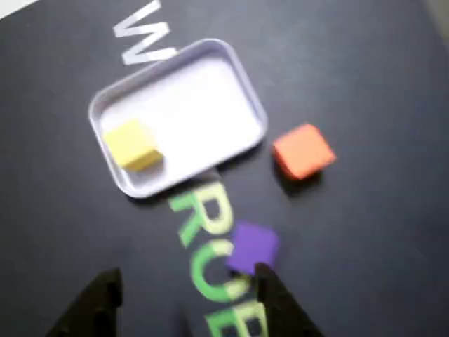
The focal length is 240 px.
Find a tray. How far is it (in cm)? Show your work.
Position in the image: (242, 150)
Edge pixels: (103, 154), (250, 82)
Size in the image = √((250 - 103)² + (154 - 82)²) = 164 px
Physical size ≈ 12.2 cm
Distance = focal length × physical size / size in the image = 240 × 12.2 / 164 = 17.9 cm
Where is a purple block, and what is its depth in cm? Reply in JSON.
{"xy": [252, 246], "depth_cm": 16.0}
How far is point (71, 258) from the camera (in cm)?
18.5
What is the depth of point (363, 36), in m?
0.187
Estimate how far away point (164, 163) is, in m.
0.186
